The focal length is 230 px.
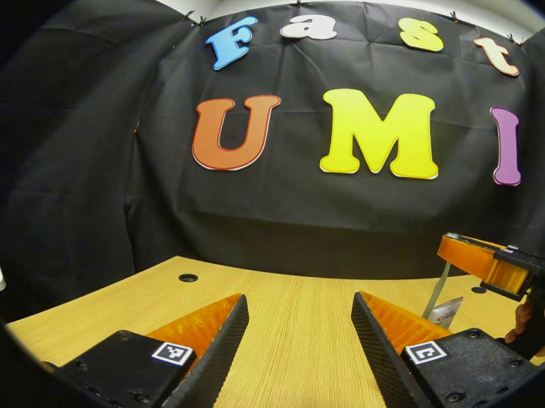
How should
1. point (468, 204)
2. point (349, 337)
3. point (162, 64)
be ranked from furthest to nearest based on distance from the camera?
point (162, 64) > point (468, 204) > point (349, 337)

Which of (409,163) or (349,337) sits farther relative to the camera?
(409,163)

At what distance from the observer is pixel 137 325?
0.26m

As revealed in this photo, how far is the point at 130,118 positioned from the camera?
596 mm

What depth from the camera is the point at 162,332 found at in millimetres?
86

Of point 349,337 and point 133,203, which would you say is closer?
point 349,337

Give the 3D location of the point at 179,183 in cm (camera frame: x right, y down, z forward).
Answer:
(-28.1, -6.9, 63.9)

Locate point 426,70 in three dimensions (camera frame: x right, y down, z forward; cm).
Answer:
(47.5, -50.2, 47.7)

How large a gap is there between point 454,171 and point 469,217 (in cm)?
15.8

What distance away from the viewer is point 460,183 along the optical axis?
0.46m

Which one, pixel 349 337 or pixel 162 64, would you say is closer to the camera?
pixel 349 337

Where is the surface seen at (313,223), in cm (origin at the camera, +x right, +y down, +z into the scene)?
(10.2, 5.6, 55.1)

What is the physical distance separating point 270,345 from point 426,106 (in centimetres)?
74.1

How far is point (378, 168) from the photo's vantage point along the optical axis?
1.720ft

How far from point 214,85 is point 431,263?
3.035 feet

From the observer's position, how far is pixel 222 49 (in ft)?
2.13

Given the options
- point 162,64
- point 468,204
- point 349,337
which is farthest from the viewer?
point 162,64

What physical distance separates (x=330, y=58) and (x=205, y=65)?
1.457ft

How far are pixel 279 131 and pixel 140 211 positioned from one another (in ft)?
1.69

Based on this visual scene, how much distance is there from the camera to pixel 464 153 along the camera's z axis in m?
0.45

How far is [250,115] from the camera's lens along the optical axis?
2.028 feet

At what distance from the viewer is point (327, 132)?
563 millimetres

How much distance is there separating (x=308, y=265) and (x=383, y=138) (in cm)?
42.9
